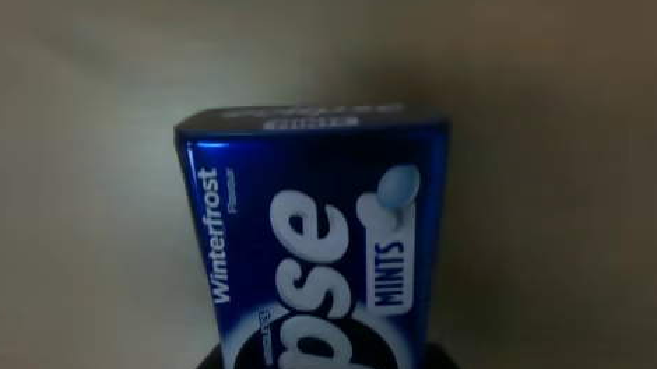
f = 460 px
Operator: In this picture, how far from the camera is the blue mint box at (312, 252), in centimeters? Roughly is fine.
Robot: 7 centimeters
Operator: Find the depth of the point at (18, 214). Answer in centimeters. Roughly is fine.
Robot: 16 centimeters
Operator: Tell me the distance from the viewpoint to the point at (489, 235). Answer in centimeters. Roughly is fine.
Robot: 16 centimeters
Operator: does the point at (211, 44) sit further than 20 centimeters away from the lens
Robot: Nope
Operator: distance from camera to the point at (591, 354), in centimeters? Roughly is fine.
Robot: 16 centimeters
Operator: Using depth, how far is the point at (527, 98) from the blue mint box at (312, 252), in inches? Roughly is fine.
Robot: 5 inches
